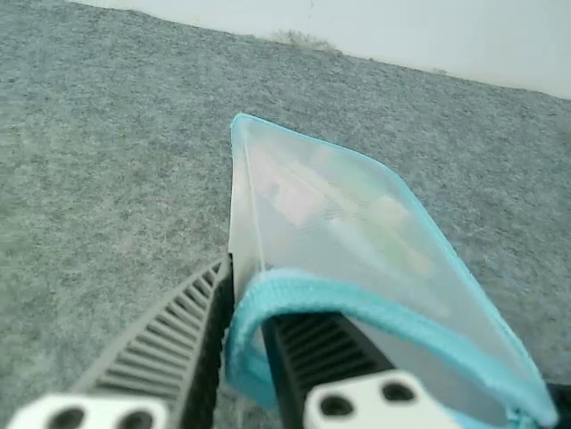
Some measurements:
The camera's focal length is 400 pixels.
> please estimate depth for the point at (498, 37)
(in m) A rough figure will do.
0.38 m
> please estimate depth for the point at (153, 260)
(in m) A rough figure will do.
0.21 m
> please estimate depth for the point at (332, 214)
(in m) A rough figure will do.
0.22 m
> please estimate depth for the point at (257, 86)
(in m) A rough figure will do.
0.33 m
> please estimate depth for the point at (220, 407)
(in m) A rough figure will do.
0.18 m
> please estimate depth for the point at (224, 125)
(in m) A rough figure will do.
0.29 m
